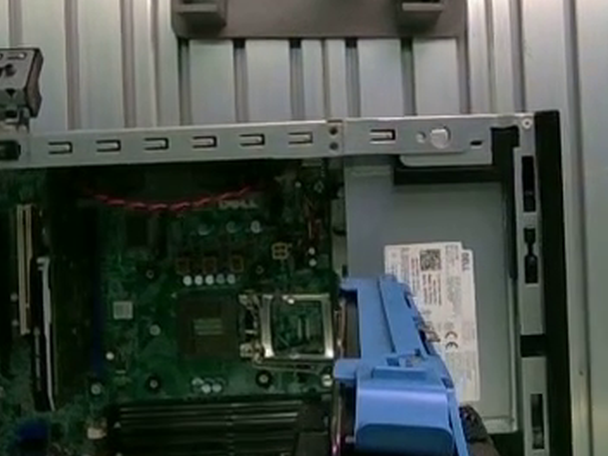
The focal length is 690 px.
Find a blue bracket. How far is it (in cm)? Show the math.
Position in the image: (396, 387)
Edge pixels: (353, 425), (458, 414)
Size in pixels = √((458 - 353)² + (425 - 414)²) = 106 px
Real size ≈ 2.0 cm
Depth = focal length × real size / size in pixels = 690 × 2.0 / 106 = 13.0 cm
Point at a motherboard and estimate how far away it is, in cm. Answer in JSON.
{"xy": [154, 304], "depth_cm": 46.5}
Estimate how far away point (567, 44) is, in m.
0.491
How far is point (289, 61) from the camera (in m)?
0.483
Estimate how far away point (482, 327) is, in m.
0.329
